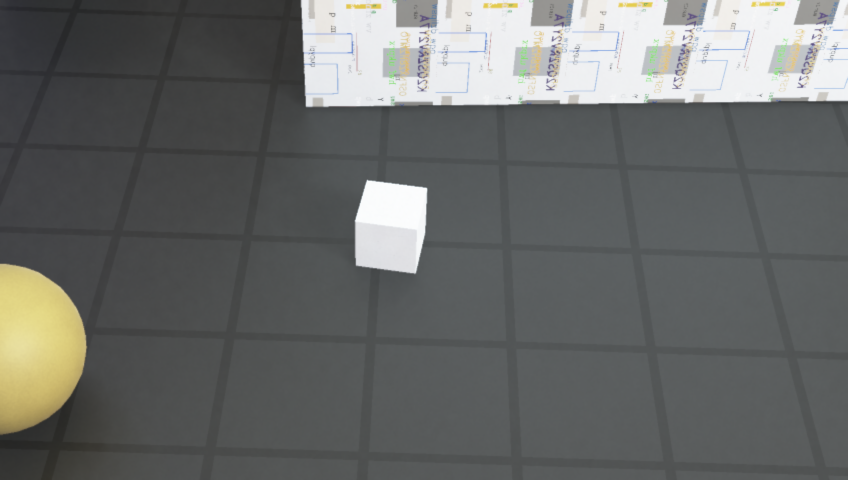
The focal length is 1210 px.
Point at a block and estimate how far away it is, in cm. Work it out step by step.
Location: (390, 226)
Endpoints: (384, 268), (395, 184)
Apparent span = sqrt((395 - 384)**2 + (268 - 184)**2) = 85 px
Real span ~ 3.3 cm
Depth = focal length * real span / apparent span = 1210 * 3.3 / 85 = 47.0 cm
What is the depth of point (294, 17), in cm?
60.0
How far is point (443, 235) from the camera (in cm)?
49.1
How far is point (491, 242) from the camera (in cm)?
48.9
